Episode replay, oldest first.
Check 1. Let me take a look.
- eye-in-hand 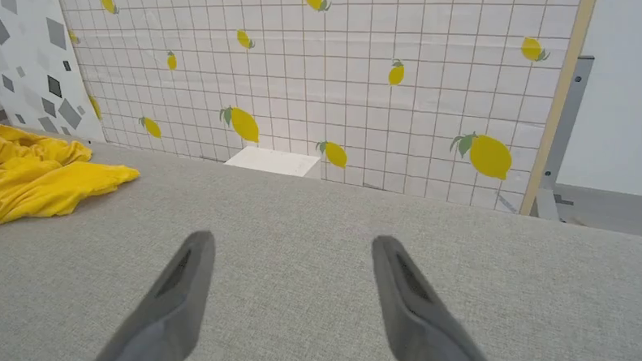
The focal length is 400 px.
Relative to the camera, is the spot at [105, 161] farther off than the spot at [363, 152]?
no
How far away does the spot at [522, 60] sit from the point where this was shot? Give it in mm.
761 millimeters
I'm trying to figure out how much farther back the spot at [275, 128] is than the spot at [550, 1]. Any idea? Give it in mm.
309 millimeters
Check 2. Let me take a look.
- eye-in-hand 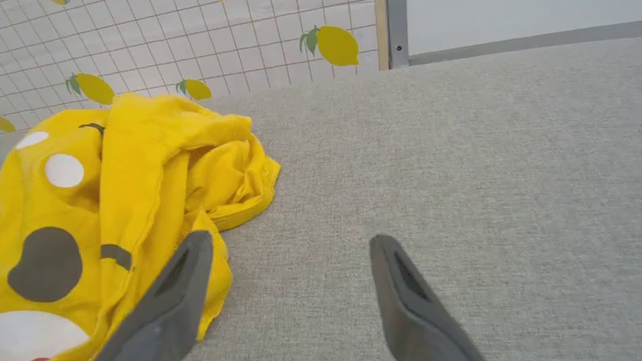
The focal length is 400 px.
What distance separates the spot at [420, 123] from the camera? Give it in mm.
289 millimeters
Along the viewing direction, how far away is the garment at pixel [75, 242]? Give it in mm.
170 millimeters
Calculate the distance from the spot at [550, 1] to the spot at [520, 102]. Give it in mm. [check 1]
172 millimeters
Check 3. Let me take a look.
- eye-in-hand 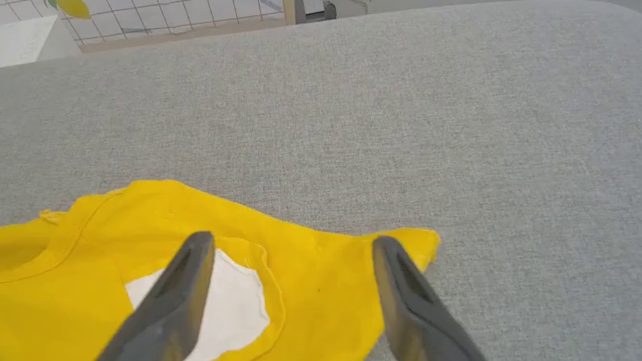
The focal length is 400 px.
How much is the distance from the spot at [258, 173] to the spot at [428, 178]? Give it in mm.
99 millimeters
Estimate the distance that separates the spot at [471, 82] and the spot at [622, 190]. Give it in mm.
111 millimeters
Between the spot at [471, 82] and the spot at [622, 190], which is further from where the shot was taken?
the spot at [471, 82]
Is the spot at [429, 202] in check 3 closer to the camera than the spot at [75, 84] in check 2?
yes
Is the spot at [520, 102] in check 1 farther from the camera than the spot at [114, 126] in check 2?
yes
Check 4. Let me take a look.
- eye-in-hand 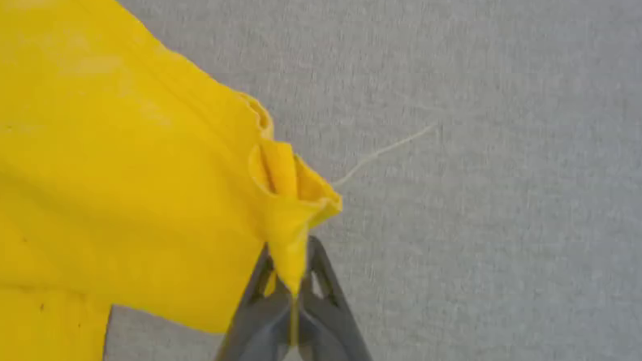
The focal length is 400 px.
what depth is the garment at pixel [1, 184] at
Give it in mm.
177 millimeters
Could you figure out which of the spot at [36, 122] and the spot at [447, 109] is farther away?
the spot at [447, 109]
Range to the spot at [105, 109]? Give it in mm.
192 millimeters
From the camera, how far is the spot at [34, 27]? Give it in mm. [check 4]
209 millimeters
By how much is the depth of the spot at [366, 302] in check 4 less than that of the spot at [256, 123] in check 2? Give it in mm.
135 millimeters
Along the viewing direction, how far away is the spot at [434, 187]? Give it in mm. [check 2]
232 millimeters
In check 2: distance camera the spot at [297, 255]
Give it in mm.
206 millimeters
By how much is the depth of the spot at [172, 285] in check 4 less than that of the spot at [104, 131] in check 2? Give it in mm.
45 millimeters
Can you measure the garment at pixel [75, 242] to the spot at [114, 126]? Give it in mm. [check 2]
73 millimeters
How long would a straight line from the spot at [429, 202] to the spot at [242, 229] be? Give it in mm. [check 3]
105 millimeters
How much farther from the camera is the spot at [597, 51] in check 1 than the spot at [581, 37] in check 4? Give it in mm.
633 millimeters
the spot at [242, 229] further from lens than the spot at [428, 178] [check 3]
no
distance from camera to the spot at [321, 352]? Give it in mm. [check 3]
164 millimeters
